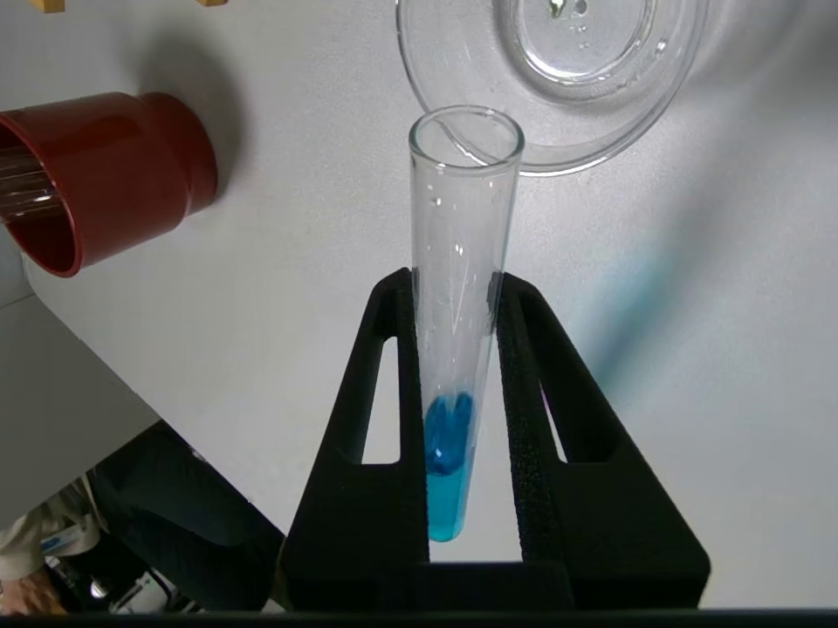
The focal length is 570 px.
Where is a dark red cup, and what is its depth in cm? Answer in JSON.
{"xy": [119, 145], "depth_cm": 27.0}
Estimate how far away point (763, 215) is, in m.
0.182
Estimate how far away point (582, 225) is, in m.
0.218
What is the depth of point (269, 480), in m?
0.469
